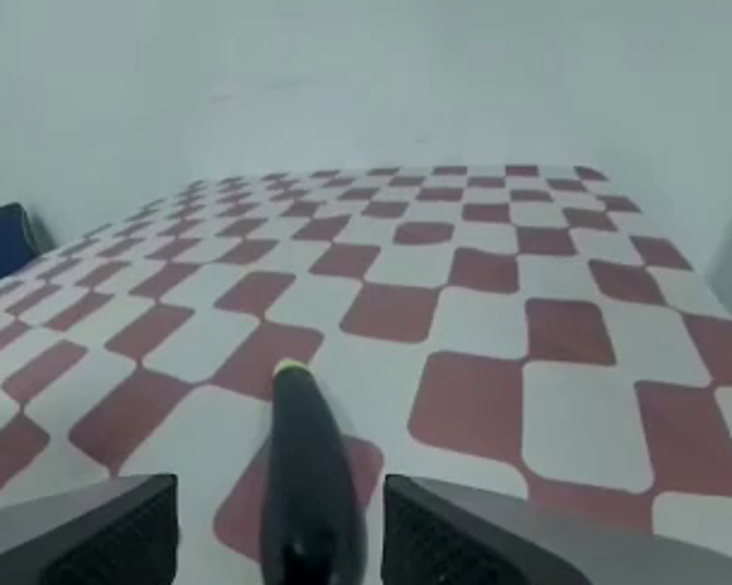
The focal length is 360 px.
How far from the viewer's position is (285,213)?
0.568 m

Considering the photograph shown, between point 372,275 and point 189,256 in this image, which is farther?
point 189,256

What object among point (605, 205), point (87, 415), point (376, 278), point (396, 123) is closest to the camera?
point (87, 415)

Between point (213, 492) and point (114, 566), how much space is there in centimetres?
12.8

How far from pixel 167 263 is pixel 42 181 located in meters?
1.353

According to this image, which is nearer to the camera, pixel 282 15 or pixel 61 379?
pixel 61 379

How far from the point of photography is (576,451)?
0.601ft

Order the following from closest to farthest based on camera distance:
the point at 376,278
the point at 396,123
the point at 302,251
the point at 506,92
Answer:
the point at 376,278 < the point at 302,251 < the point at 506,92 < the point at 396,123

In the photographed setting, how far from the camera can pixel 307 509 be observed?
0.125 metres

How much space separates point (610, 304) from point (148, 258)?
0.542 metres

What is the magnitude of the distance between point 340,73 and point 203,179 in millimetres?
484

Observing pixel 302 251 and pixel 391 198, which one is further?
pixel 391 198

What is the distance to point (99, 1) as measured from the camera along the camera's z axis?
69.1cm

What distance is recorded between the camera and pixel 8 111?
3.170 ft

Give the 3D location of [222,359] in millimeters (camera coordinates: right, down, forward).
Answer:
(-108, 52, 259)

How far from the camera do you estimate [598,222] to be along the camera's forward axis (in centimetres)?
44.8

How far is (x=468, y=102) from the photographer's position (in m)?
0.685

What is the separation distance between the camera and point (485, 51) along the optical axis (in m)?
0.629

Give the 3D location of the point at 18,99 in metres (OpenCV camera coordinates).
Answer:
(-1.338, -0.811, 0.926)

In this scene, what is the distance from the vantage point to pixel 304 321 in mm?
301

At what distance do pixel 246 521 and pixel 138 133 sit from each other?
1133mm

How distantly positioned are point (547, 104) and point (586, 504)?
712 mm

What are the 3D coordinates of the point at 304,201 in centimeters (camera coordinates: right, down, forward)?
(-10.3, -16.0, 61.5)
